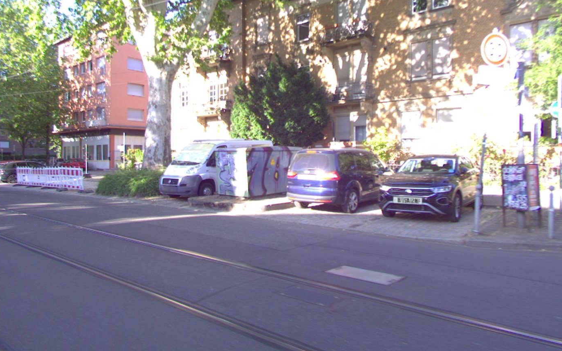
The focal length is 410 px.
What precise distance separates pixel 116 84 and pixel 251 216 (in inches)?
1498

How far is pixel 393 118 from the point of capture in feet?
75.1

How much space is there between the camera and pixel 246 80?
29.9 meters

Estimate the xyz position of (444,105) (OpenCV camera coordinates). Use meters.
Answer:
(8.34, -3.51, 21.09)

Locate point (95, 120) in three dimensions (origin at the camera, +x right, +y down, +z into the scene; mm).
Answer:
(-21082, -6049, 44840)

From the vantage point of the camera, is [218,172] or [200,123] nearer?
[218,172]

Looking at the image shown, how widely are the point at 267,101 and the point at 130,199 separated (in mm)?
10008

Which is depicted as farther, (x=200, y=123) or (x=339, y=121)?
(x=200, y=123)

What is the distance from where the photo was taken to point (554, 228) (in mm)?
8297

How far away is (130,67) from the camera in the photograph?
4475 centimetres

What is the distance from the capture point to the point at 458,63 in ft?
67.7

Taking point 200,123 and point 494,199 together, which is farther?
point 200,123

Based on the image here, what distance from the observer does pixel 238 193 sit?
12551 millimetres

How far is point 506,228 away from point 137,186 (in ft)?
40.2

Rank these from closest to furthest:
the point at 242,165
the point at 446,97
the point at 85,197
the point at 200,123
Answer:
1. the point at 242,165
2. the point at 85,197
3. the point at 446,97
4. the point at 200,123

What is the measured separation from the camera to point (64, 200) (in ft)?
53.1

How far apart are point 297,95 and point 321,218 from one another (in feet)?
43.6

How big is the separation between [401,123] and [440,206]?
14.4 meters

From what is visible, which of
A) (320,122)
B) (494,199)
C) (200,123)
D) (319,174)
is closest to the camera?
(319,174)

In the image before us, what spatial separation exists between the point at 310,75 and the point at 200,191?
14.5 meters

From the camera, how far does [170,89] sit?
18.1m

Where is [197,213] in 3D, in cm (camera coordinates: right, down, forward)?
(-250, 110, 1211)

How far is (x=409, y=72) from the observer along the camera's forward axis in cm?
2224
